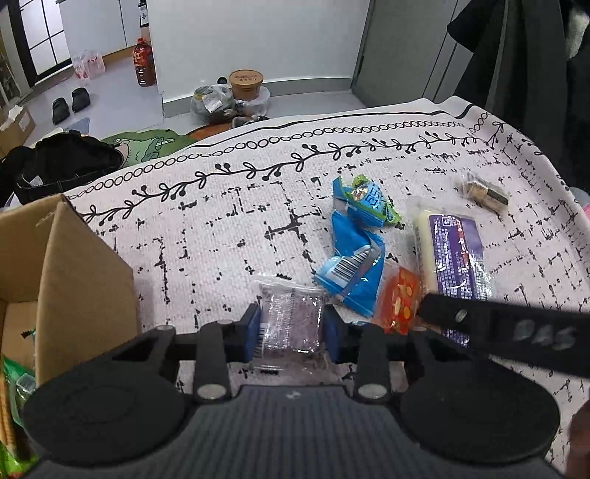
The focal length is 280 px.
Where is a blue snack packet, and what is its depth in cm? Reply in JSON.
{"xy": [351, 275], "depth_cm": 14.7}
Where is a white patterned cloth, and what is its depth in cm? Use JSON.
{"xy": [238, 205], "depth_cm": 19.4}
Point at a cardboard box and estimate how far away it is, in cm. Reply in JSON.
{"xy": [66, 286], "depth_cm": 8.0}
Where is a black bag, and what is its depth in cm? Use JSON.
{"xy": [64, 162], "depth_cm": 59.2}
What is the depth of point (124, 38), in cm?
129.6
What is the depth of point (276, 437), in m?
0.045
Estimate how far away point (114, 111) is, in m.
1.019
